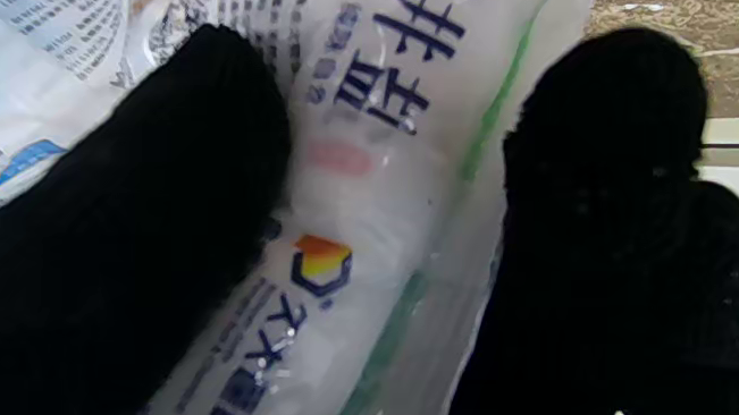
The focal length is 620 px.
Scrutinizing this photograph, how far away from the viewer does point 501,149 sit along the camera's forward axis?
0.260 feet

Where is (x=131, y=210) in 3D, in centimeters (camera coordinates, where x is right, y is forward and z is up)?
(-2.6, 6.5, 0.0)

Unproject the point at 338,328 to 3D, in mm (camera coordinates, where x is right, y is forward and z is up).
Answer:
(-4, 73, -14)

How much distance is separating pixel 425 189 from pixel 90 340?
0.042 meters

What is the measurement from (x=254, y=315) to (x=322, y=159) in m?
0.021

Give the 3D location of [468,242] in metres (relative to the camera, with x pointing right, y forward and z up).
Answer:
(0.012, 0.078, -0.004)

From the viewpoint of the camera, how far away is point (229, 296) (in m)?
0.074

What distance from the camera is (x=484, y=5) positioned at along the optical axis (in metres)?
0.079

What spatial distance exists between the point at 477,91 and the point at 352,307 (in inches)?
1.22

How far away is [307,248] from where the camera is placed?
75 mm

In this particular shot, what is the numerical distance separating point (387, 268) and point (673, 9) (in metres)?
0.345

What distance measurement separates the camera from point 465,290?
0.077m

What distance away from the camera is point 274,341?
0.234 ft

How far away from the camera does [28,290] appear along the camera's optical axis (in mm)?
58

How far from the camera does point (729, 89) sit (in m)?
0.424

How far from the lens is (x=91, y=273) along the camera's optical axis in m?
0.061
